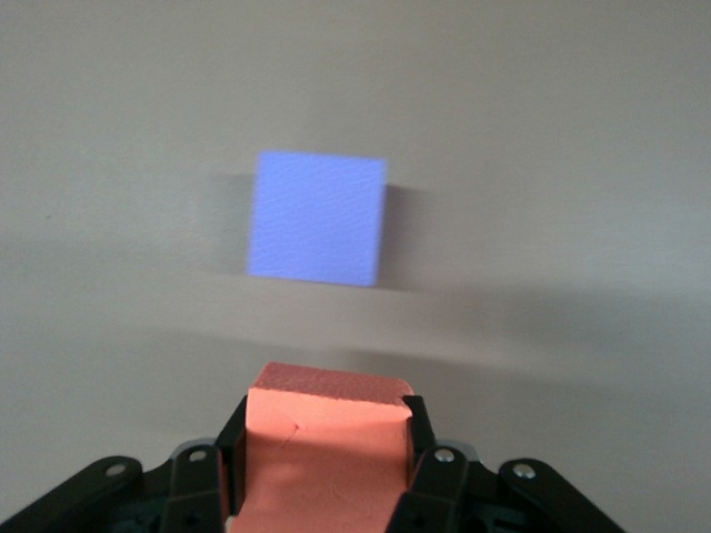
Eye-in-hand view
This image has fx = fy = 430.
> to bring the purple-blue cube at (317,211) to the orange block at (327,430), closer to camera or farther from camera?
closer
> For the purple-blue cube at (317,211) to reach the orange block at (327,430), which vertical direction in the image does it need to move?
down
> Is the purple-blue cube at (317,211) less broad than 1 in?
No
